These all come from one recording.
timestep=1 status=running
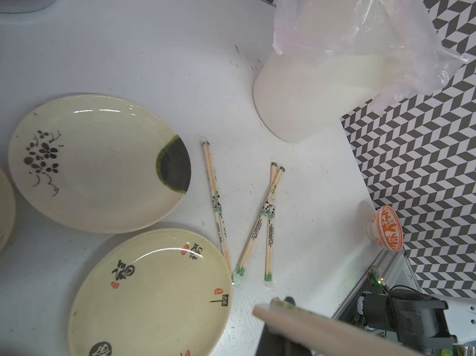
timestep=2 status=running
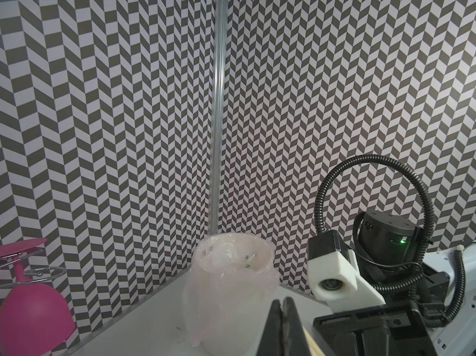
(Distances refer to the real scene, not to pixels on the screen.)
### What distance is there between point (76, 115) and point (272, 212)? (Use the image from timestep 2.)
23.1 inches

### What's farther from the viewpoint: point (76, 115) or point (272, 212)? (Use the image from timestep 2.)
point (272, 212)

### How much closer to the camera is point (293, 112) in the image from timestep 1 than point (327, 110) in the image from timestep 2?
10.2 inches

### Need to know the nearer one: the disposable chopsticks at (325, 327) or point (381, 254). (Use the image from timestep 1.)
the disposable chopsticks at (325, 327)

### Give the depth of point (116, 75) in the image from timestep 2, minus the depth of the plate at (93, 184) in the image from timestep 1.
10.5 inches

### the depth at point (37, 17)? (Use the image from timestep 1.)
11.5 inches

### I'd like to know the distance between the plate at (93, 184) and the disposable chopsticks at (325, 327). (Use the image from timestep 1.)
10.6 inches

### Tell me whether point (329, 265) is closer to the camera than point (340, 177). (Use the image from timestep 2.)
yes

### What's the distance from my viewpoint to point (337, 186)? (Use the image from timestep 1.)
18.7 inches

